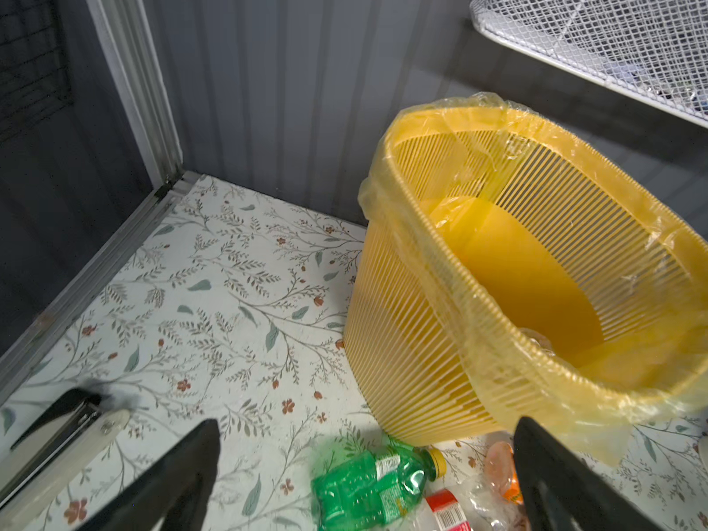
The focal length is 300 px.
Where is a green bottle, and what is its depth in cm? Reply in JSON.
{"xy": [366, 493], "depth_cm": 31.6}
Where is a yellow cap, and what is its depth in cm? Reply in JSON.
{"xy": [434, 452], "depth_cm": 36.5}
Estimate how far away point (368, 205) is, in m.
0.25
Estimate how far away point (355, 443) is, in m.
0.37
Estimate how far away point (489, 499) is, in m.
0.36
